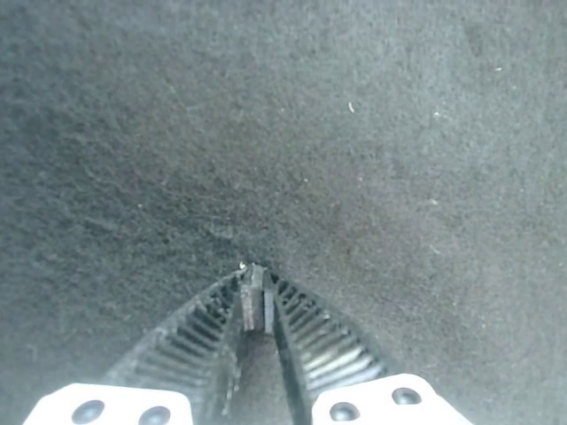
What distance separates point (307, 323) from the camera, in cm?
9.6 cm or so.
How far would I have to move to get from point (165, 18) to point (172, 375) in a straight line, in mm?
roughly 100 mm
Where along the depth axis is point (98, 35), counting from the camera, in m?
I'd estimate 0.119 m.
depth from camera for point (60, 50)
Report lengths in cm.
11.7 cm.
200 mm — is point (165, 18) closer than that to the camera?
yes
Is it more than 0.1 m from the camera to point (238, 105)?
yes
